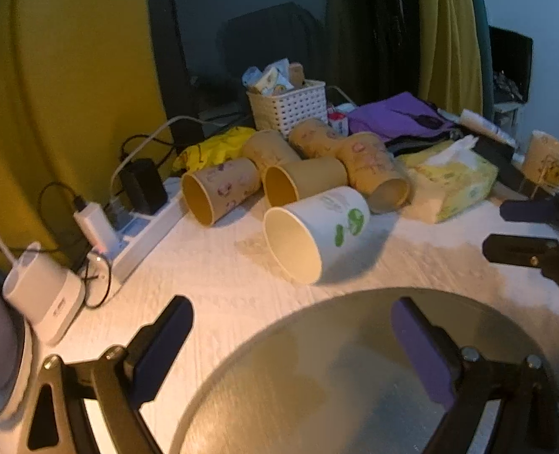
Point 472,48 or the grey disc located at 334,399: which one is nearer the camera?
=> the grey disc located at 334,399
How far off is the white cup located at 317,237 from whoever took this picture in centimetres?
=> 19.9 centimeters
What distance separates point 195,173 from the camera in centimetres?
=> 28.3 centimeters
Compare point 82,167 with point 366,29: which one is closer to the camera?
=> point 82,167
